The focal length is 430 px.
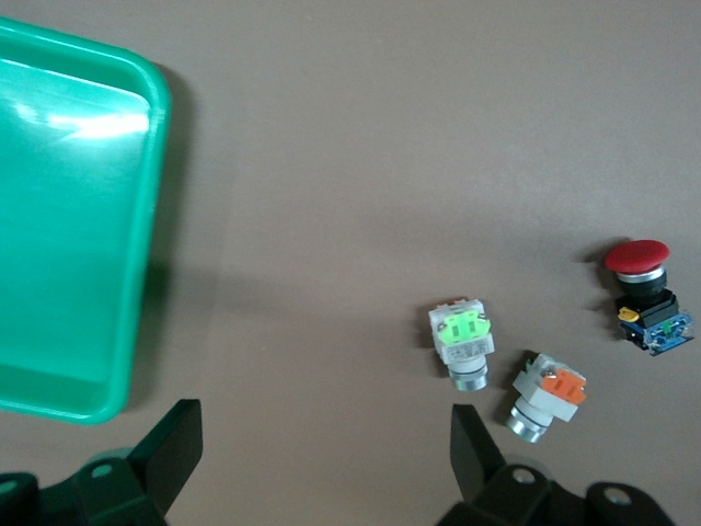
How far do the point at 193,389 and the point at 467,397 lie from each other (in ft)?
0.699

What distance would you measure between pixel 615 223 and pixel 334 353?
0.229 m

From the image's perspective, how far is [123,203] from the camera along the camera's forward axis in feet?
0.948

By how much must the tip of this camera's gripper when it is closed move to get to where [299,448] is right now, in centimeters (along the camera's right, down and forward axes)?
(-3.3, 8.2, 17.3)

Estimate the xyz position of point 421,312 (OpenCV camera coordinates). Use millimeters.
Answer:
(50, 34, 319)

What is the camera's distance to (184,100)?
277 millimetres

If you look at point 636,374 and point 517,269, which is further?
point 636,374

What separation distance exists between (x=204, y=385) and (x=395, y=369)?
147 millimetres

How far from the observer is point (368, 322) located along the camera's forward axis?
1.044 feet

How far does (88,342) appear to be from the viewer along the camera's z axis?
12.19 inches

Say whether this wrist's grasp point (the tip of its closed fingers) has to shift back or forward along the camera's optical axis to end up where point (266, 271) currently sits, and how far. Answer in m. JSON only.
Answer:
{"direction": "forward", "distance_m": 0.141}

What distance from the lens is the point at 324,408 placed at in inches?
13.03

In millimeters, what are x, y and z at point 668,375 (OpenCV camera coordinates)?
(255, 87, 342)

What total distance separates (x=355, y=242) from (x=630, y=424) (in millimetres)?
276

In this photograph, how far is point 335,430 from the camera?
1.100 ft

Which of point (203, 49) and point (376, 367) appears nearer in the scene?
point (203, 49)

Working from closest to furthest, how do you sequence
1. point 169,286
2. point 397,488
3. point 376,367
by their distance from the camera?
point 169,286, point 376,367, point 397,488

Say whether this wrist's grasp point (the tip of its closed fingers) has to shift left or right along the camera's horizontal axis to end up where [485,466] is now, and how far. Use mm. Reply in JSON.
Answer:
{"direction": "right", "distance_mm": 46}

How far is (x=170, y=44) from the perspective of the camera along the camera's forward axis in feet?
0.885

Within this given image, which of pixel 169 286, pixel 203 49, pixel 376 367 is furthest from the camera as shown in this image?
pixel 376 367

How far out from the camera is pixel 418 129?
0.948 feet

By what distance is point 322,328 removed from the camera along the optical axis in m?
0.317

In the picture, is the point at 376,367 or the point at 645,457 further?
the point at 645,457

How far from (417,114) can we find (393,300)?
132 millimetres

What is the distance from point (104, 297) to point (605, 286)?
0.371 metres

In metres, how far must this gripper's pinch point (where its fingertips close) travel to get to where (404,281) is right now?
0.164

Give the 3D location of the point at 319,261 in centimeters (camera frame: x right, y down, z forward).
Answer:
(-2.5, -0.5, 30.6)
